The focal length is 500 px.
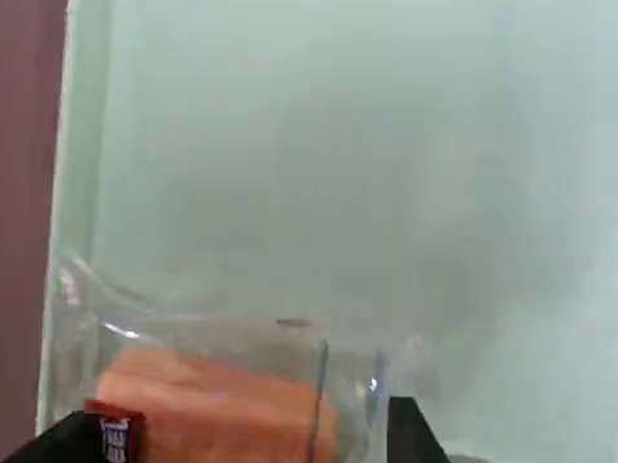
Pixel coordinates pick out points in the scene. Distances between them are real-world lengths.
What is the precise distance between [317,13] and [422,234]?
8.2 cm

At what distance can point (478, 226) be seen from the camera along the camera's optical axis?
0.589 feet

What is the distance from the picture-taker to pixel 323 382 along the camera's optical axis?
0.177m

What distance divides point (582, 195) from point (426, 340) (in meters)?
0.075

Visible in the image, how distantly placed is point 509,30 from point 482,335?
10.6 cm

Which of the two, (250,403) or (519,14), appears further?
(519,14)

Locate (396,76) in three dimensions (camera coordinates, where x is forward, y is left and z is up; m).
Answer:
(0.171, -0.029, 0.052)

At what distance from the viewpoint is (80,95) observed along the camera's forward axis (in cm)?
15.4

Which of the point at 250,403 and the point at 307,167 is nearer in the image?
the point at 250,403

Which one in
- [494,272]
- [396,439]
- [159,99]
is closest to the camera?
[396,439]

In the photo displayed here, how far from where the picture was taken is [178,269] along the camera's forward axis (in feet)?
0.550

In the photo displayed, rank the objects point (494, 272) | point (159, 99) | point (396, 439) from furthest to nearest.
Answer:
point (494, 272) → point (159, 99) → point (396, 439)

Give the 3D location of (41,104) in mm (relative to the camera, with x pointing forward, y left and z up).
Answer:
(159, 88, 42)

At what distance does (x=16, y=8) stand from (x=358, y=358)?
0.541 ft

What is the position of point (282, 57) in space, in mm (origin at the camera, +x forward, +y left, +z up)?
(165, 9, 57)

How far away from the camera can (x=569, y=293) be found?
0.610ft

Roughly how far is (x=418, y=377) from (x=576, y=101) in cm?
11.1

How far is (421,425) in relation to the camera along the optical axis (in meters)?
0.121

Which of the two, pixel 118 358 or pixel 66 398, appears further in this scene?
pixel 66 398

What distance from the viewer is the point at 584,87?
7.06 inches

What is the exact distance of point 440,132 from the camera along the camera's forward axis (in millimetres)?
174

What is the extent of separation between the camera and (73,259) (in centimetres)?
16.1

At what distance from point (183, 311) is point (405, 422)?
84 millimetres
